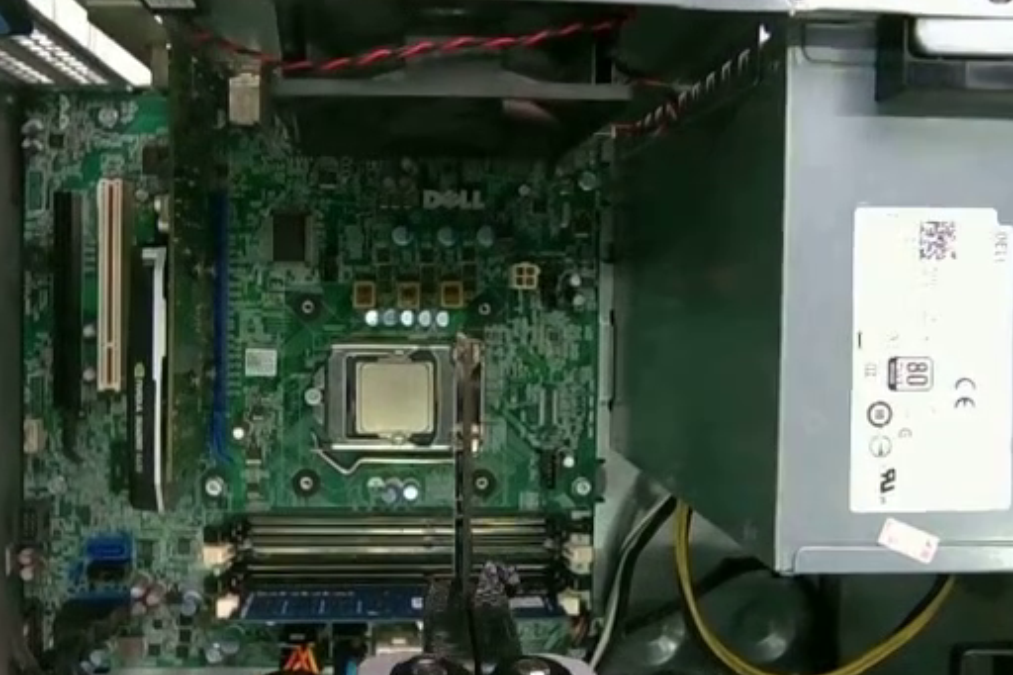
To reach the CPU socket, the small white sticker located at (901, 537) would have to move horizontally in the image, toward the left.
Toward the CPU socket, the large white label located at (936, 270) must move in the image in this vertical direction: down.
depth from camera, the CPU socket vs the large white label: farther
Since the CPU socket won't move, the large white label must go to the left in the image to meet it.
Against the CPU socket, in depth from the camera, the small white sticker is closer.
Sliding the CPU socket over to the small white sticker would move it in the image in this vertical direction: down.
